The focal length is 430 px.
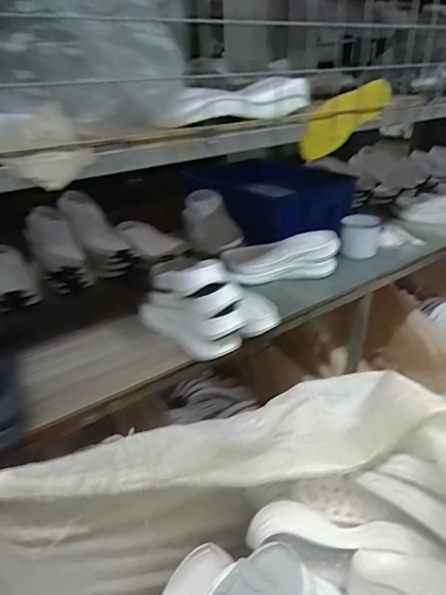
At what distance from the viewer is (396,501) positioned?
53.3 cm

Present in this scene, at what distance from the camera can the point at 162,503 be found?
0.514m

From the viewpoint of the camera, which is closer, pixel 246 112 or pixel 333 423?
pixel 333 423

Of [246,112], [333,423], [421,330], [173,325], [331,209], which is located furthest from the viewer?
[421,330]

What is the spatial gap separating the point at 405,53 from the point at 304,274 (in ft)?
1.668

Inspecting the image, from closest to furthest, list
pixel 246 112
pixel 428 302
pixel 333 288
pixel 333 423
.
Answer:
pixel 333 423 < pixel 246 112 < pixel 333 288 < pixel 428 302

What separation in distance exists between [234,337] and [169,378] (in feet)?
0.459

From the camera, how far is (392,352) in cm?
165.2

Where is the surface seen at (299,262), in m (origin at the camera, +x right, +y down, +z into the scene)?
(0.193, -0.088, 1.081)

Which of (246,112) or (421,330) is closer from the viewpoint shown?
(246,112)

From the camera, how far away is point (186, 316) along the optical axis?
80.9 centimetres

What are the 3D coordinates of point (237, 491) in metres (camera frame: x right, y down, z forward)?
(0.022, 0.298, 0.659)

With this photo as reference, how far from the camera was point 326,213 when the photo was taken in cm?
127.0

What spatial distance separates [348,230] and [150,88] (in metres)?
0.733

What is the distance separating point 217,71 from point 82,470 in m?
0.563

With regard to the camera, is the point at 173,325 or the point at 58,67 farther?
the point at 173,325

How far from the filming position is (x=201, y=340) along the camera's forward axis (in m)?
0.777

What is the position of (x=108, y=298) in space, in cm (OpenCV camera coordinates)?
(-27.1, 0.3, 101.2)

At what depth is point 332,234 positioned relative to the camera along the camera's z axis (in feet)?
3.607

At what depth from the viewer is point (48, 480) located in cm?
35.8

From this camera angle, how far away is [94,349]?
0.837 meters

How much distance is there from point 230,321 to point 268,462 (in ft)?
0.860

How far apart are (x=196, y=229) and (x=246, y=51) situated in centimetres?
65.1
